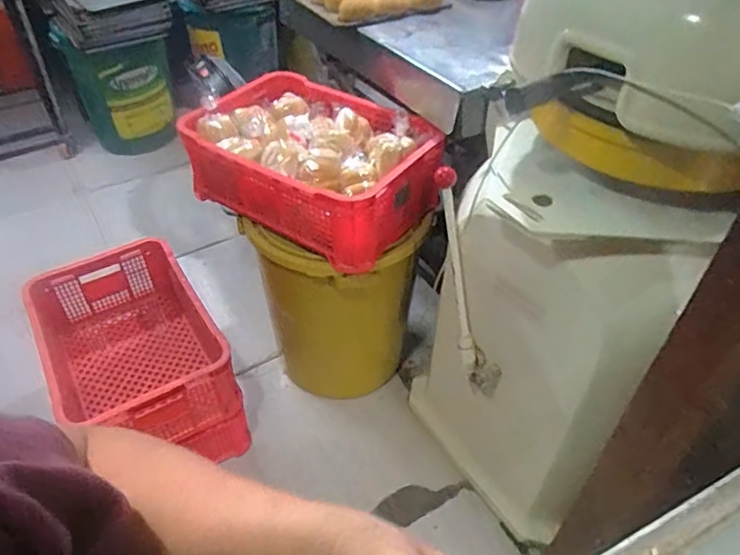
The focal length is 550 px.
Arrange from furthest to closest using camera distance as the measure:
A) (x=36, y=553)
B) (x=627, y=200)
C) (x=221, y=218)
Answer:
1. (x=221, y=218)
2. (x=627, y=200)
3. (x=36, y=553)

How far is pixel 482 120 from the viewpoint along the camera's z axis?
1059mm

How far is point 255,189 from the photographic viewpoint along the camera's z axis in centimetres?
109.9

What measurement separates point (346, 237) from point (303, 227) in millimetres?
101

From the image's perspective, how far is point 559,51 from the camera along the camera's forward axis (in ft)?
2.441

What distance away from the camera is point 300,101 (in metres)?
1.283

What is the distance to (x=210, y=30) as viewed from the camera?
211.1 centimetres

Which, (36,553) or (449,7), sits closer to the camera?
(36,553)

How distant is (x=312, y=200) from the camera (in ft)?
3.386

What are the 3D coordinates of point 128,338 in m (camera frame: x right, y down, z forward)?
(-0.633, 0.160, 1.409)

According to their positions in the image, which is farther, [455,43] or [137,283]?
[137,283]

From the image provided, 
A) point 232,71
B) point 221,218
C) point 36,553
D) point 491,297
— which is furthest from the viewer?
point 221,218

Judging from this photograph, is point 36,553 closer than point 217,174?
Yes

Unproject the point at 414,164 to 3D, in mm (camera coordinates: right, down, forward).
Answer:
(84, -220, 1085)

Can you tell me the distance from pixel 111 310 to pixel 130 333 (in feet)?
0.284

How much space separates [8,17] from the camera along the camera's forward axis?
1.875m

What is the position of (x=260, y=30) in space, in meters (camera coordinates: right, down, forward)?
(-0.445, -0.999, 2.215)

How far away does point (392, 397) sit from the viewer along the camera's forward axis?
5.016 ft

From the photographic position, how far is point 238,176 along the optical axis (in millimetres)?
1093

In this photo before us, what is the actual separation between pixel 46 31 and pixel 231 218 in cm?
92.7

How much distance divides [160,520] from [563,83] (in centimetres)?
68.1

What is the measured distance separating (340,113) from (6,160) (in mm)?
1603

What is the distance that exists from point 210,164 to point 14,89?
1.685 metres
